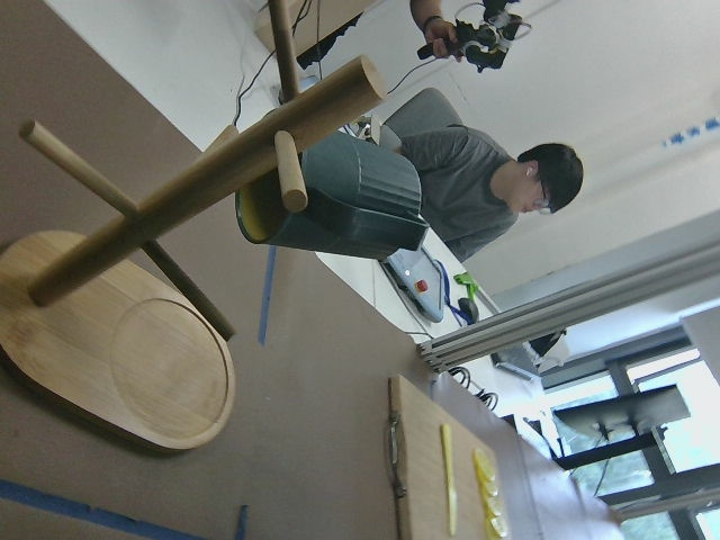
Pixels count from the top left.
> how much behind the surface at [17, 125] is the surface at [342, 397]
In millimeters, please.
approximately 243 millimetres
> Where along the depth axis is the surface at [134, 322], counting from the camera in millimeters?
approximately 430 millimetres
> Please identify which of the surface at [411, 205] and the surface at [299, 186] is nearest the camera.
the surface at [299, 186]
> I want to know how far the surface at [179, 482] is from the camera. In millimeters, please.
approximately 412 millimetres
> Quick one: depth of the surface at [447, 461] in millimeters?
approximately 787 millimetres
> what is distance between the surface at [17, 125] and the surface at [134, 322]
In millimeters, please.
approximately 181 millimetres
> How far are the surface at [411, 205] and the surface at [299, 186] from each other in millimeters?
approximately 145 millimetres
